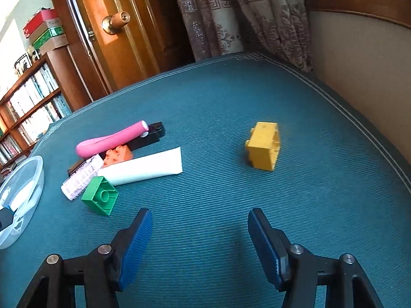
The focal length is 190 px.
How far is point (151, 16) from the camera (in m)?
0.57
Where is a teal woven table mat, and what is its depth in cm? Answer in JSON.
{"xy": [233, 96], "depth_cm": 28.6}
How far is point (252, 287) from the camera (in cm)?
10.2
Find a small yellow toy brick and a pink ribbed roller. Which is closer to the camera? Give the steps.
Small yellow toy brick: at (263, 150), depth ~ 14.7 cm
Pink ribbed roller: at (82, 177), depth ~ 20.9 cm
Depths: 14.7 < 20.9
Closer: small yellow toy brick
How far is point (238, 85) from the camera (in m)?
0.31
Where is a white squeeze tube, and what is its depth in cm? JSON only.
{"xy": [143, 168], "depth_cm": 19.6}
